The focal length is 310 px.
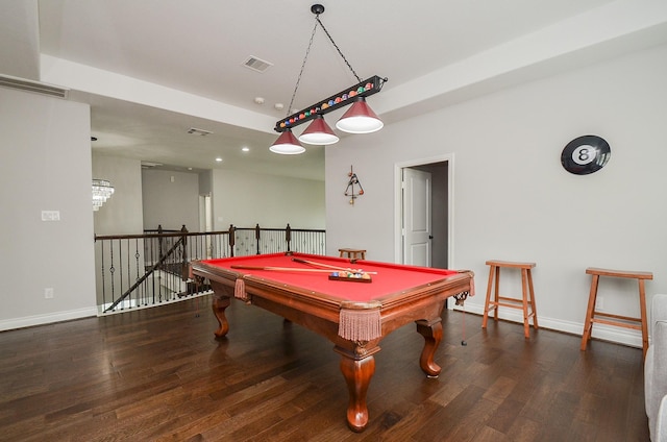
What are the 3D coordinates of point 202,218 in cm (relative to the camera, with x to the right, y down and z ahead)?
(-437, -9, 1023)

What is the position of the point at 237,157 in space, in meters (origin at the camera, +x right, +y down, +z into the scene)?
(-2.47, -1.61, 7.83)

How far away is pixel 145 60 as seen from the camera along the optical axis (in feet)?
11.2

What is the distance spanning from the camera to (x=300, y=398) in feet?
6.89

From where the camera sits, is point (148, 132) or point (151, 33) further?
point (148, 132)

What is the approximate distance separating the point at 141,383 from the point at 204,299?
2.45 metres

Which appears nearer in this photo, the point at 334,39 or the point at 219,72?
the point at 334,39

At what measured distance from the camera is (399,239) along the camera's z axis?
15.5ft

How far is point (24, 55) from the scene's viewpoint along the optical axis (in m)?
2.83

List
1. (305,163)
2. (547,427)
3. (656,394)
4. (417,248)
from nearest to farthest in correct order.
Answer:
(656,394), (547,427), (417,248), (305,163)

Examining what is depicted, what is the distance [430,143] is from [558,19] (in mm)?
1812

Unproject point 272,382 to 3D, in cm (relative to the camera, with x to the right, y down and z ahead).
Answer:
(-46, 122, 232)

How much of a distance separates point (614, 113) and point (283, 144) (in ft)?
10.6

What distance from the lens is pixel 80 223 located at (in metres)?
3.85

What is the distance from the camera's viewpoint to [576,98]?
3.13 m

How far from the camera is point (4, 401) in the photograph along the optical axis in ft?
6.82

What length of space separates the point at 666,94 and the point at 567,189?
105 centimetres

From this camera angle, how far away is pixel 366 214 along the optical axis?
203 inches

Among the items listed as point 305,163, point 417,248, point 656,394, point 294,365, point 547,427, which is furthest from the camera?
point 305,163

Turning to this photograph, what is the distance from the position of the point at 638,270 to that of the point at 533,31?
8.10 feet

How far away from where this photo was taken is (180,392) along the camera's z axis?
7.12 ft

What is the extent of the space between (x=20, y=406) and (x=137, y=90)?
11.2ft

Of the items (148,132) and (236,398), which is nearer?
(236,398)
